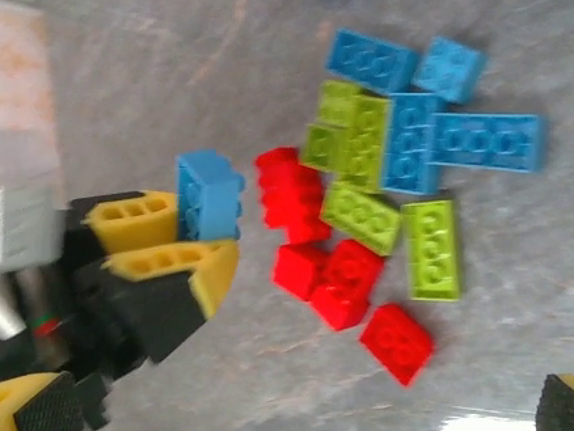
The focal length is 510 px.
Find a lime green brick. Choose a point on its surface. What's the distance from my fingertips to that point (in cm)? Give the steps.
Where the fingertips would meet: pixel (307, 396), depth ≈ 9.3 cm
Lime green brick: pixel (429, 220), depth ≈ 33.4 cm
Forward = object depth - fingertip depth = 33.4 - 9.3 = 24.1 cm
Right of the fingertips ≈ 8.0 cm
Down from the fingertips ≈ -2.4 cm
Straight-line distance = √(forward² + right² + down²) = √(24.1² + 8.0² + (-2.4)²) = 25.5 cm
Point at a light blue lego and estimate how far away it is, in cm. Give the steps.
Location: (450, 71)
Edge pixels: (423, 59), (476, 82)
Size in the image = √((476 - 423)² + (82 - 59)²) = 58 px
True size ≈ 3.6 cm
Depth = focal length × true size / size in the image = 510 × 3.6 / 58 = 31.7 cm
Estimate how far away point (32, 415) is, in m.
0.079
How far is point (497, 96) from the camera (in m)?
0.312
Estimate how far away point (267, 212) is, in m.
0.426
